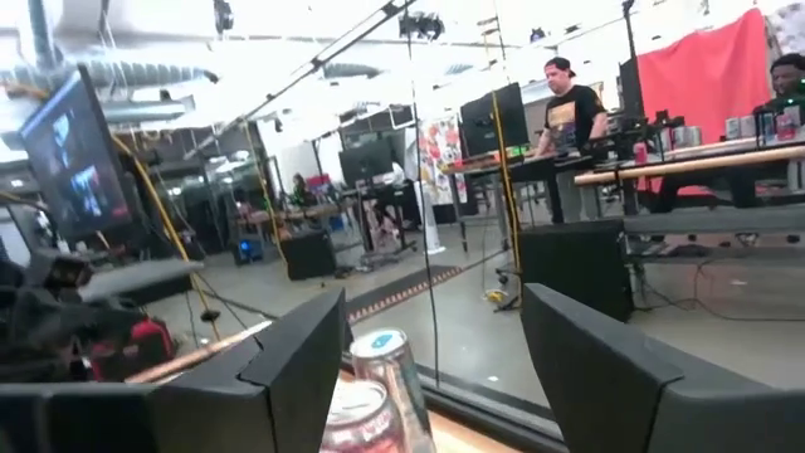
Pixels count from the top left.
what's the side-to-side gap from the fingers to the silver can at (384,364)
left: 2.4 centimetres
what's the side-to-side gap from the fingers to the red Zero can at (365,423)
left: 3.4 centimetres
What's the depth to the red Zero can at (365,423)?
27.4 centimetres
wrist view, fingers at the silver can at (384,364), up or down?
down
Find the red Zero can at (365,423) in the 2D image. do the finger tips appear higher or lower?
higher
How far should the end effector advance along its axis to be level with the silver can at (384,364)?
18.2 centimetres
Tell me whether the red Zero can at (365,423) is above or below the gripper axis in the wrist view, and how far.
down: 16.3 centimetres
